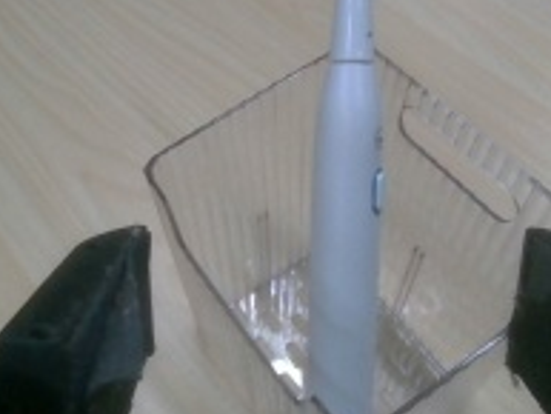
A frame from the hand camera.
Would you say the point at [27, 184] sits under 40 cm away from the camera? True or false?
true
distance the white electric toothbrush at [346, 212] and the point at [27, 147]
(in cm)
about 21.8 cm
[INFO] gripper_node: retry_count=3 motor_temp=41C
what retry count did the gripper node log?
3
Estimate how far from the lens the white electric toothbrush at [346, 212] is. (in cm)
about 20.6 cm
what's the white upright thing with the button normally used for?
Brushing teeth
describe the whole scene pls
A white electric toothbrush stands upright in or in front of a clear ribbed plastic bin with a handle cutout. The bin sits on a light wood-grain surface. Two dark gripper fingers show at the left and right edges.
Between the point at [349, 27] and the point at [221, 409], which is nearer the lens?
the point at [349, 27]
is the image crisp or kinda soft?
Soft and a bit blurry
